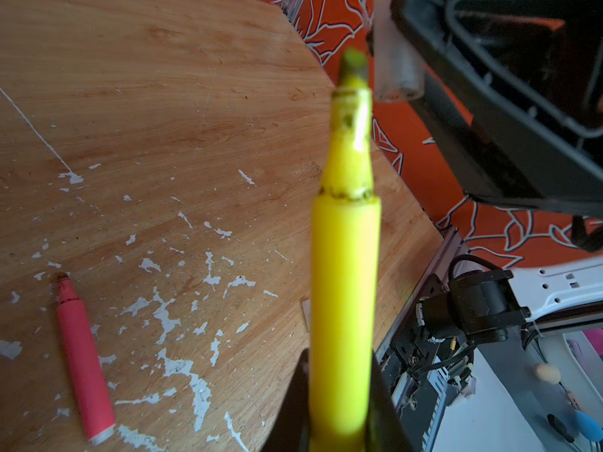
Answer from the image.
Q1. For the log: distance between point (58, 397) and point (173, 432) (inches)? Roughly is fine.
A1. Approximately 3 inches.

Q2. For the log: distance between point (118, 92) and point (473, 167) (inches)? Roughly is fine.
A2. Approximately 16 inches.

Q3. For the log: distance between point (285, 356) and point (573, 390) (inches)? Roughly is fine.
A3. Approximately 29 inches.

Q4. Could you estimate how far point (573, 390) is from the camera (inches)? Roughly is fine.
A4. Approximately 21 inches.

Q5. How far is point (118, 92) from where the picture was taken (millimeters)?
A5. Approximately 335 millimeters.

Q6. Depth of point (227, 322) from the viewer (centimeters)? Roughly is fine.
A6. Approximately 28 centimeters.

